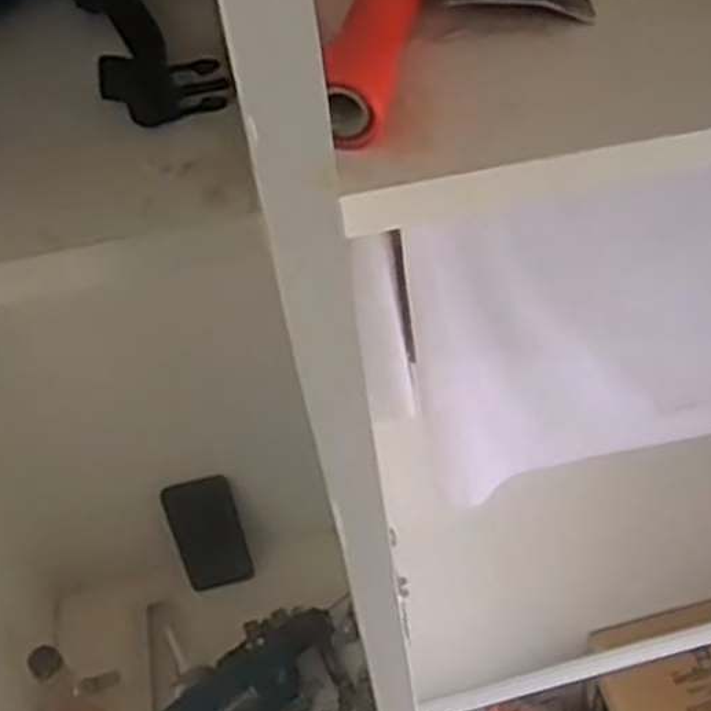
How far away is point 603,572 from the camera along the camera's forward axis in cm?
175.3

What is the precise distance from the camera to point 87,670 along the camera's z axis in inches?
47.26

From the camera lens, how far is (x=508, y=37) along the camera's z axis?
397 millimetres

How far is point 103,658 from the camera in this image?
1208 millimetres

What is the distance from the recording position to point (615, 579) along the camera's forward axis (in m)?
1.760

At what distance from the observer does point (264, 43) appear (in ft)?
0.697

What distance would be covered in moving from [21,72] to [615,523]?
1538mm

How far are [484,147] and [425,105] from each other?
3.1 centimetres

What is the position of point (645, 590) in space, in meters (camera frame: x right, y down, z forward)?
(0.550, 0.444, 1.758)

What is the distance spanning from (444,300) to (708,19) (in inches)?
11.28

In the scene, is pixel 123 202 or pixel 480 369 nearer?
pixel 123 202

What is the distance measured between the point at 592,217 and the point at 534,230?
1.72 inches

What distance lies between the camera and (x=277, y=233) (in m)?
0.250

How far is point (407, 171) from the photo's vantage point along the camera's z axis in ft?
1.135

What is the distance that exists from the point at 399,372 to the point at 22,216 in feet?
1.208

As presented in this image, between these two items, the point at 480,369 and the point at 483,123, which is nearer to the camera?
the point at 483,123

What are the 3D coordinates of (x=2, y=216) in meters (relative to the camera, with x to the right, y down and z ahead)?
(-0.119, -0.047, 0.348)

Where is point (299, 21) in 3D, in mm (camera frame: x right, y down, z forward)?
(-11, -71, 211)

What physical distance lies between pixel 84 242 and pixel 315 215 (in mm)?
119

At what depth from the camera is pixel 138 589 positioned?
1.269 meters
